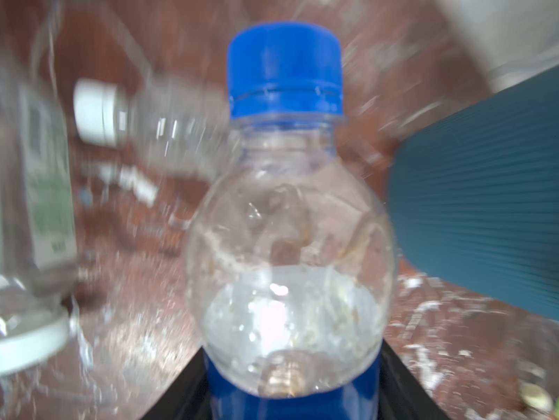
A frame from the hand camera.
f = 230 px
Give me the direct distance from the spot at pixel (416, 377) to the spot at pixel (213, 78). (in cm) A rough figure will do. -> About 25cm
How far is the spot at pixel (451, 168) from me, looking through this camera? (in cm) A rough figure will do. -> About 21cm
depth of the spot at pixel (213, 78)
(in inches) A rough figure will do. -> About 9in
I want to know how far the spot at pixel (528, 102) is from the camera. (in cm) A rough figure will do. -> About 17cm
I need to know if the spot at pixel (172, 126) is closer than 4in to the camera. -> No
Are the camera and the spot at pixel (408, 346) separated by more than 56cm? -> No
